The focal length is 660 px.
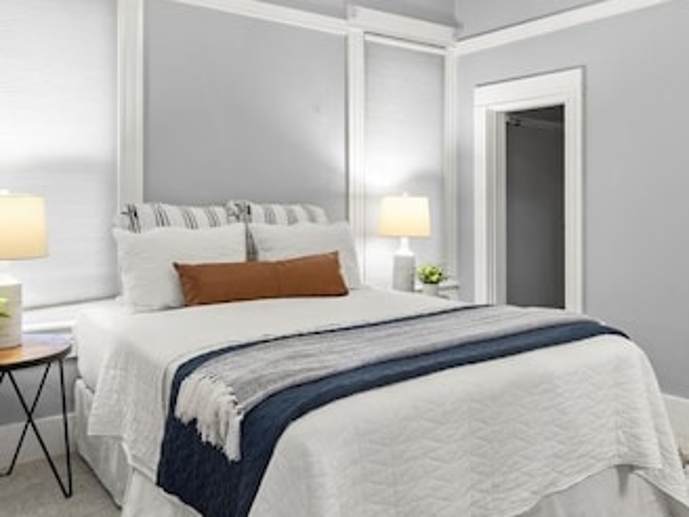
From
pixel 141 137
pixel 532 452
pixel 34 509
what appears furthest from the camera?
pixel 141 137

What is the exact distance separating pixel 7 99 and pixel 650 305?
347 centimetres

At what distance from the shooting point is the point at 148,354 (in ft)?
7.63

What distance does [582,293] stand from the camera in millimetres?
3992

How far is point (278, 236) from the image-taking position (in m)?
3.43

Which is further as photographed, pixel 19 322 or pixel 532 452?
pixel 19 322

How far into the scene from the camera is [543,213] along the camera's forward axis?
547cm

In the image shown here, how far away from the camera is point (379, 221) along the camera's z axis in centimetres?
435

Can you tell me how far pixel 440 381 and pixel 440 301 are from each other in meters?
1.16

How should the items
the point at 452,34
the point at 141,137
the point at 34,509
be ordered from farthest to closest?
1. the point at 452,34
2. the point at 141,137
3. the point at 34,509

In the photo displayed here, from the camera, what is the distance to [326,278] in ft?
10.7

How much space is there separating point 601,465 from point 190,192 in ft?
8.19

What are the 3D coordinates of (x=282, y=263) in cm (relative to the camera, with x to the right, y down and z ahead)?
(-29, 2, 322)

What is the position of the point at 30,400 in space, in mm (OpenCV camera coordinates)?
(-1497, 668, 3298)

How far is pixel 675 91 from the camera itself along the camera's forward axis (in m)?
3.46

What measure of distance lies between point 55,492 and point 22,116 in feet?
5.60

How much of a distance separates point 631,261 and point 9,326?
3152mm

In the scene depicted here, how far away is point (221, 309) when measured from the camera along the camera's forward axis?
2.87 m

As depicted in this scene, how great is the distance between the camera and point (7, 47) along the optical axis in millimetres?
3138

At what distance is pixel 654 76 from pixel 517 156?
1.72 meters

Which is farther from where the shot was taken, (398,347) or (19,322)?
(19,322)

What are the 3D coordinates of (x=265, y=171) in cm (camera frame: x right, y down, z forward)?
(-47, -53, 397)
